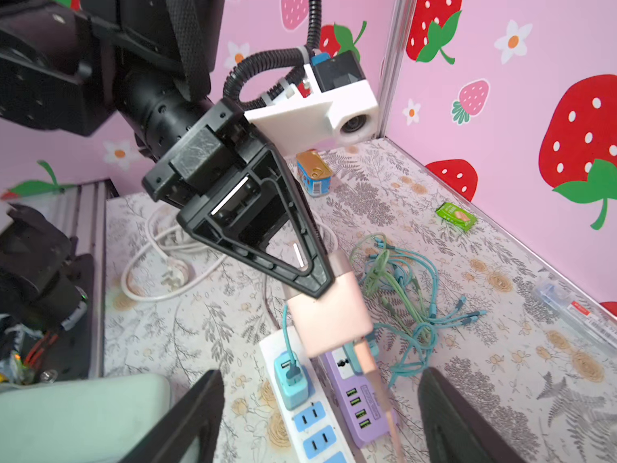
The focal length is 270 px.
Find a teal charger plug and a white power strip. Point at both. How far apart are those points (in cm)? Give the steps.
Teal charger plug: pixel (292, 382), depth ≈ 27.3 cm
White power strip: pixel (316, 437), depth ≈ 28.7 cm
Difference across the image ≈ 6.6 cm
Depth difference = 28.7 − 27.3 = 1.4 cm
Distance = √(difference across the image² + depth difference²) = √(6.6² + 1.4²) = 6.7 cm
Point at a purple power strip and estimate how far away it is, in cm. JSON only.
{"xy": [364, 417], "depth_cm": 30.0}
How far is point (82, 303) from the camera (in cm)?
38.2
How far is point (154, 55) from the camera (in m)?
0.166
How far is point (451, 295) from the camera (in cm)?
45.3
